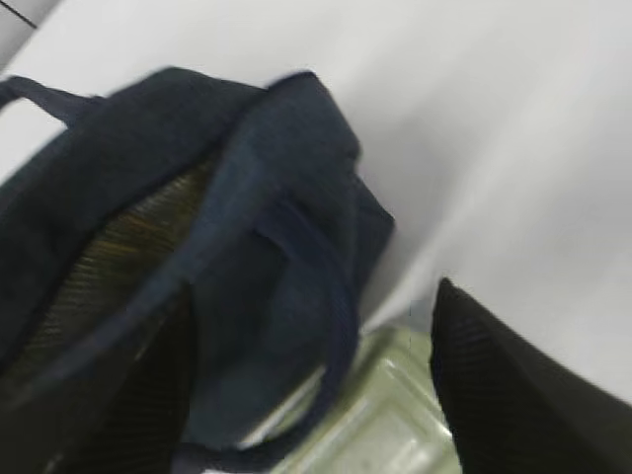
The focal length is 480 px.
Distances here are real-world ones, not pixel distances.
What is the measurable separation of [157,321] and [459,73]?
0.337 metres

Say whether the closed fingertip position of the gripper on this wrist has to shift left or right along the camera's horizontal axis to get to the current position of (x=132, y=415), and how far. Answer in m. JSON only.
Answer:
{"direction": "left", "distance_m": 0.030}

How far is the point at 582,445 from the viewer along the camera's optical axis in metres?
0.061

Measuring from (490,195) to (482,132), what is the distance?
4.8cm

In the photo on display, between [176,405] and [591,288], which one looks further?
[591,288]

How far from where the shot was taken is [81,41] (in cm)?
56.9

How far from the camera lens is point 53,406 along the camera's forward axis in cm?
7.2

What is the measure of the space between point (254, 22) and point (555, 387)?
0.465 metres

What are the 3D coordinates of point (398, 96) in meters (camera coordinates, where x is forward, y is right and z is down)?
(0.389, 0.064, -0.098)

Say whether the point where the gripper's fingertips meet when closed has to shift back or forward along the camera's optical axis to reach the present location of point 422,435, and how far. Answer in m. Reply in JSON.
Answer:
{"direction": "forward", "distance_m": 0.133}

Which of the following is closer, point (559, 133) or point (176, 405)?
point (176, 405)

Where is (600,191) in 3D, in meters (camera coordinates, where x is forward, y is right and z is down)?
(0.313, 0.181, -0.018)

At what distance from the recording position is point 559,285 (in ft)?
1.008

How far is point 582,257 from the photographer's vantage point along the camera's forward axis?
307 mm

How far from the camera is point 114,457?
7.4 centimetres

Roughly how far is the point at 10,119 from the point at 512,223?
56.4 cm

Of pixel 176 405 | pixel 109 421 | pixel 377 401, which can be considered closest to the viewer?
pixel 109 421

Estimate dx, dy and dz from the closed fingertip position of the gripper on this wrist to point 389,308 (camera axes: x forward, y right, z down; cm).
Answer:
(22.0, 5.1, 3.8)

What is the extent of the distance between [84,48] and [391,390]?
0.517m

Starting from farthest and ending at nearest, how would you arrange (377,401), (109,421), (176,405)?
1. (377,401)
2. (176,405)
3. (109,421)

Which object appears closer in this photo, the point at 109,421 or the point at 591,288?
the point at 109,421

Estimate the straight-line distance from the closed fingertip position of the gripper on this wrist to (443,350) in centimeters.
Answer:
3.2

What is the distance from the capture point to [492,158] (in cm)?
34.6

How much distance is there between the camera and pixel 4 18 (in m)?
0.536

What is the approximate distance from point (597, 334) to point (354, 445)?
0.524 feet

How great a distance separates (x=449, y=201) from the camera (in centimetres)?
34.8

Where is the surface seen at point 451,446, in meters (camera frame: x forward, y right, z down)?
(0.248, 0.068, 0.116)
